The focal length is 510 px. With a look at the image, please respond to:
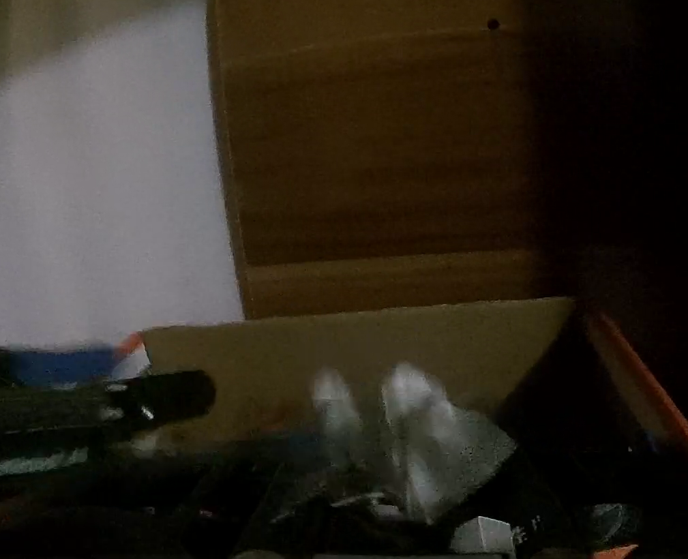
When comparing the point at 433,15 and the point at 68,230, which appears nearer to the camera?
the point at 433,15

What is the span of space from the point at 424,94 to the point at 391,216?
3.00 inches

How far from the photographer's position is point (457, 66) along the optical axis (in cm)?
26.9

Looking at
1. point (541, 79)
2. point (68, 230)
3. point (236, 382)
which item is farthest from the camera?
point (68, 230)

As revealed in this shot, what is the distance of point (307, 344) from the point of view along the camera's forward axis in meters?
0.31

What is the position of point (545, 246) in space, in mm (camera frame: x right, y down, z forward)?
(120, -21, 286)

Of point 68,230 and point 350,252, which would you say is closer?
point 350,252

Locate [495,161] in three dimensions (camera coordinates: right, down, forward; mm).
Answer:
(86, -70, 280)

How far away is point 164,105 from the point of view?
33.7 centimetres

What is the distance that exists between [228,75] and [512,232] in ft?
0.67

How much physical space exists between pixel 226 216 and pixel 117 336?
0.15 m

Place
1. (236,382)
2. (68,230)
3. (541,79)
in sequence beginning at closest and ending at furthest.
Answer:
(541,79) < (236,382) < (68,230)

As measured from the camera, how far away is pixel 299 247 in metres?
0.33

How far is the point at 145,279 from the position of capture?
37.9cm

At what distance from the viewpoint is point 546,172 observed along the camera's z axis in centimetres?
27.4

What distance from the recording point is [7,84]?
1.207 feet

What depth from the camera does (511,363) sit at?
28.1 centimetres

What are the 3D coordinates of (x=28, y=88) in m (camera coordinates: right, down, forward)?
(-0.285, -0.169, 0.363)

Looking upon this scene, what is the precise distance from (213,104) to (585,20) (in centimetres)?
24.4

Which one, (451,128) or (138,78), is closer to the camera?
(451,128)

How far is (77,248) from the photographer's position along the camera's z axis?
0.39 meters

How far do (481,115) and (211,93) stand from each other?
181 millimetres
